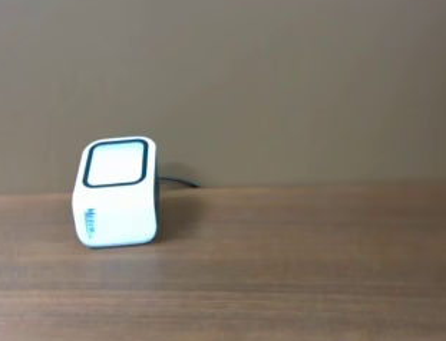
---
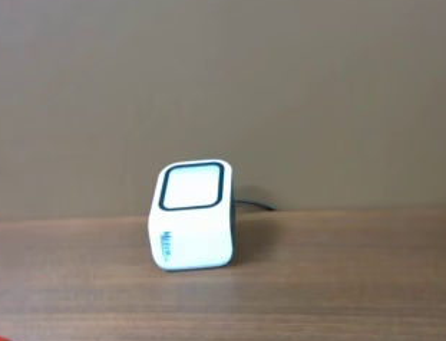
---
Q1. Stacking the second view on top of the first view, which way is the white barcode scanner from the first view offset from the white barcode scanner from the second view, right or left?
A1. left

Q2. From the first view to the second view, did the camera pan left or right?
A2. left

